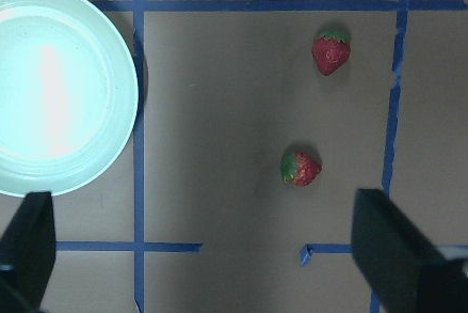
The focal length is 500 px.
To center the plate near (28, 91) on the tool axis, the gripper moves 14.7 cm left and 3.1 cm down.
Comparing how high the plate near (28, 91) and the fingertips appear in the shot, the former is higher.
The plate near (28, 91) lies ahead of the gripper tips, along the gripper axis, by 30.3 cm.
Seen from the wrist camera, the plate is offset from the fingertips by 14.7 cm left.
